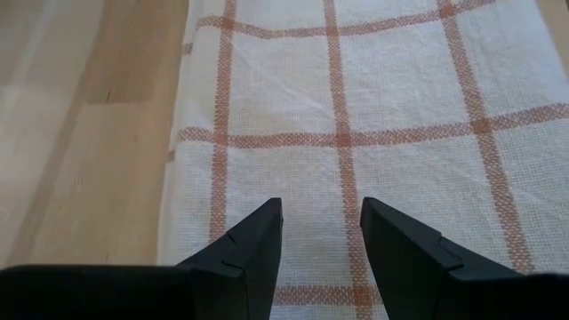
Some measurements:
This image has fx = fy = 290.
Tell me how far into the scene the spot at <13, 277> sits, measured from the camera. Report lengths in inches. 1.4 inches.
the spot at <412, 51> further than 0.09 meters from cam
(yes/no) Yes.
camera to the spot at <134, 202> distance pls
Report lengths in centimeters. 13.8 centimeters.
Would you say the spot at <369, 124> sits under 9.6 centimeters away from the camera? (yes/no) No.
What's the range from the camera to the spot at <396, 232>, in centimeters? 7.6 centimeters.
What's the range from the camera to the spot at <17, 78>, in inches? 6.8 inches.
